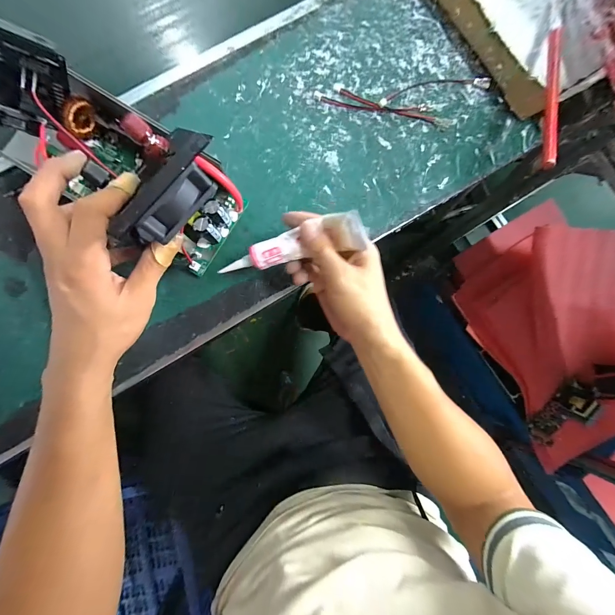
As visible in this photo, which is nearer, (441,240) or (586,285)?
(586,285)

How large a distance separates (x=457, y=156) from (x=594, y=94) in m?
0.202

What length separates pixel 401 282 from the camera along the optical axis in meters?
1.231

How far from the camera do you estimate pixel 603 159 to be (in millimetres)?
388

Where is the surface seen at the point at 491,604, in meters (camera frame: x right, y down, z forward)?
(0.144, 0.232, 0.222)

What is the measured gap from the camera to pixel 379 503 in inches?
14.04

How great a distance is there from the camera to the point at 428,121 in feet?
1.075

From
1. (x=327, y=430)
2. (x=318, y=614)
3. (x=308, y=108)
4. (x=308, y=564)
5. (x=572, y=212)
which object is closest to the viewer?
(x=318, y=614)

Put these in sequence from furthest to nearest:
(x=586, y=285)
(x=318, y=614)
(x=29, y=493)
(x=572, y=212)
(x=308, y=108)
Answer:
(x=572, y=212), (x=586, y=285), (x=308, y=108), (x=318, y=614), (x=29, y=493)

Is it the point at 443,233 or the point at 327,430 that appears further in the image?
the point at 443,233

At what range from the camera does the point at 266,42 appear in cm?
33.1

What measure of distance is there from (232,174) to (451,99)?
0.270 m

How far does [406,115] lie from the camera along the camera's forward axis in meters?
0.328

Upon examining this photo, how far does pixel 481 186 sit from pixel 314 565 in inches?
43.49

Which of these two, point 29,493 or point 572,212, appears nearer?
point 29,493

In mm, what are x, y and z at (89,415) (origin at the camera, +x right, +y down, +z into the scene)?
(-171, 85, 223)

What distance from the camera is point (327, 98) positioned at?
1.065 ft

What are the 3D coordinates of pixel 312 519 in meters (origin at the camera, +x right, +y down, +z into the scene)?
(0.006, 0.258, 0.345)

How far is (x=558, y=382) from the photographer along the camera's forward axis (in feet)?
2.383

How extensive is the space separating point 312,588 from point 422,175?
0.440m

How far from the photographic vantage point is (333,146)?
0.321m

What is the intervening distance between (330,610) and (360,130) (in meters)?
0.477

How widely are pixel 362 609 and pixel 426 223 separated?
3.770 ft
